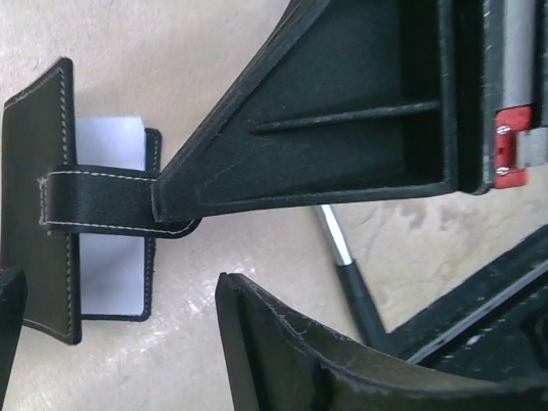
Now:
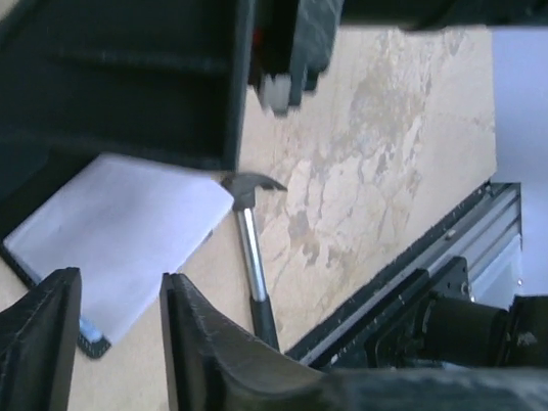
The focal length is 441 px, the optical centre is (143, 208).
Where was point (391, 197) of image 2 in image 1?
hidden
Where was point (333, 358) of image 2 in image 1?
[472, 339]
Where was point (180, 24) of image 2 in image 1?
moved
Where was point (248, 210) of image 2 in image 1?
hidden
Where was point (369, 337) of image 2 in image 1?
[528, 316]
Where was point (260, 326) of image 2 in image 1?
[350, 294]
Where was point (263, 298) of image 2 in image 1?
[347, 261]
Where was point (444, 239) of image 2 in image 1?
out of view
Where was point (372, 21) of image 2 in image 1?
moved
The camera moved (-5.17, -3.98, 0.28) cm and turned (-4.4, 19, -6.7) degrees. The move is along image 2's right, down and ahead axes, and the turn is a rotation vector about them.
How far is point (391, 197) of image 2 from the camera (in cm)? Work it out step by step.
In image 1: hidden, so can't triangulate
Depth ≈ 40.6 cm
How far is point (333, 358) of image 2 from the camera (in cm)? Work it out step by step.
In image 1: (472, 339)
Lens distortion: small
With the camera's turn undone = (472, 339) rotated by (4.4, -19, 6.7) degrees = (268, 309)
Parallax in x = 268 - 333 = -65 px
Pixels from centre = 268 - 143 = 125 px
Depth = (focal length × move right - pixels from centre × move ahead) / parallax = (441 × (-5.17) - 125 × 0.28) / (-65) = (-2279.97 - 35) / (-65) = -2314.97 / (-65) = 35.6 cm
